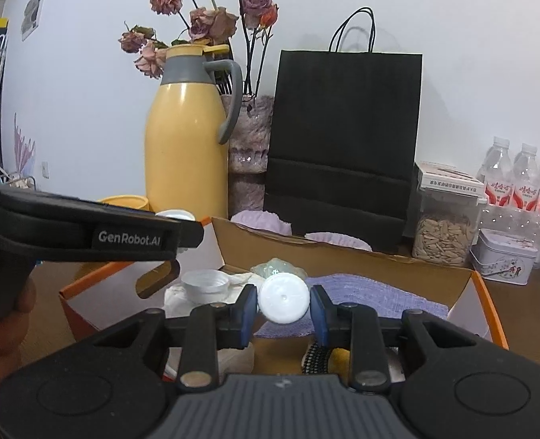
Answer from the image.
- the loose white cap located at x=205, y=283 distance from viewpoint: 9 inches
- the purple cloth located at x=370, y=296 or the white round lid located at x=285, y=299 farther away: The purple cloth
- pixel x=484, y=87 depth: 16 inches
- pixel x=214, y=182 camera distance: 18 inches
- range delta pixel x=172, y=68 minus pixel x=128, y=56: -15 inches
